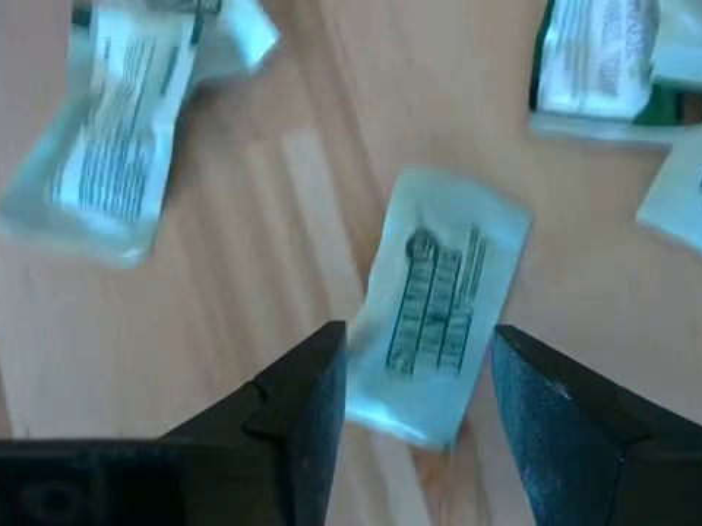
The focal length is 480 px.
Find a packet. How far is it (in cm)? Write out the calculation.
Pixel: (457, 228)
Opposite edges: (386, 430), (471, 181)
Span in the image = √((471 - 386)² + (430 - 181)²) = 263 px
Real span ≈ 6.4 cm
Distance from the camera = focal length · real span / span in the image = 480 · 6.4 / 263 = 11.7 cm
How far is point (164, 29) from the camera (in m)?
0.118
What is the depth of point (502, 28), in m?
0.125
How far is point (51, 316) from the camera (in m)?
0.111
